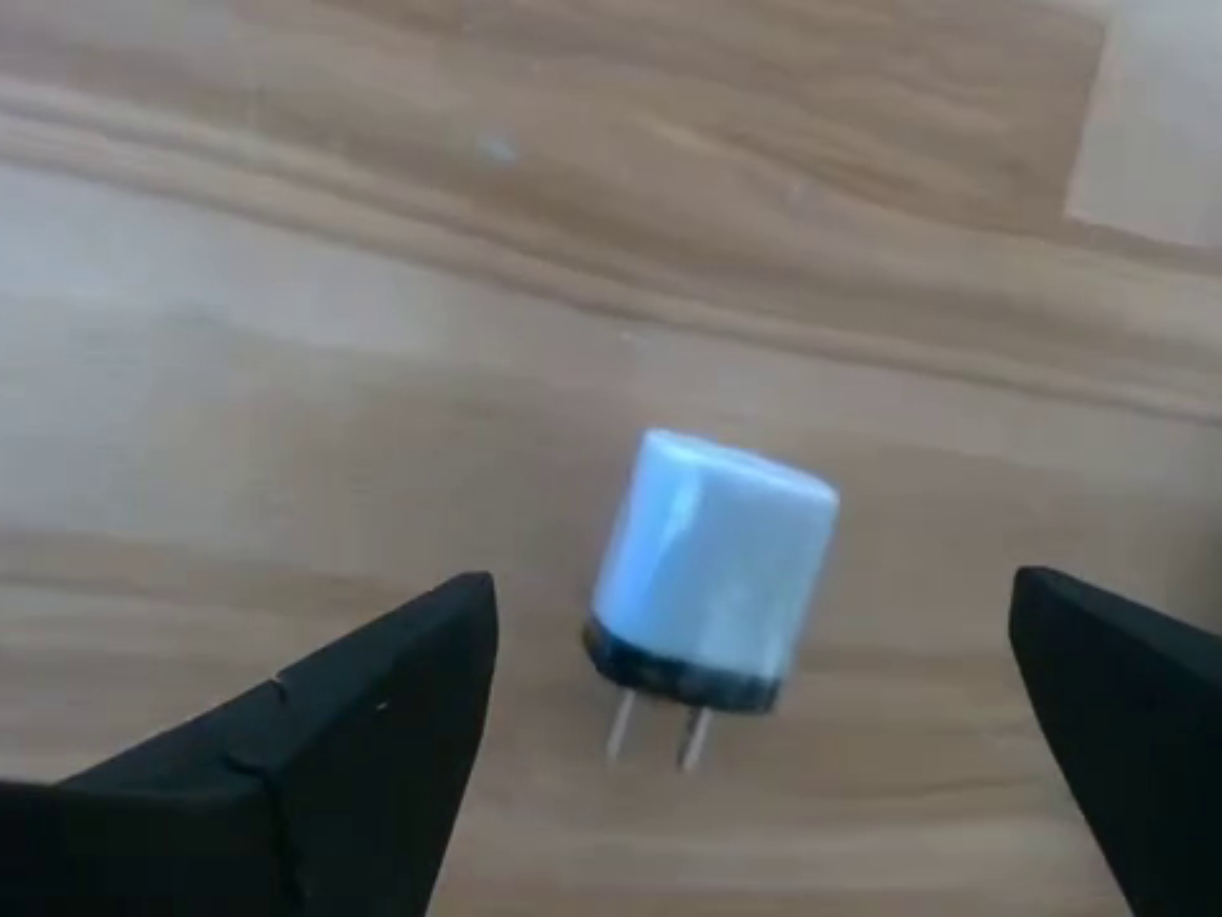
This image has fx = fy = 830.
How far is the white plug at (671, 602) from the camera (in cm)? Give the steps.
Actual size ≈ 3.2 cm
Edge pixels: (598, 579), (799, 644)
Size in pixels = √((799 - 598)² + (644 - 579)²) = 211 px
Distance from the camera = focal length × actual size / size in pixels = 830 × 3.2 / 211 = 12.6 cm
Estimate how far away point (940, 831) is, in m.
0.169
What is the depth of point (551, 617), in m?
0.145
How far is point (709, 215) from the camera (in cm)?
13.9
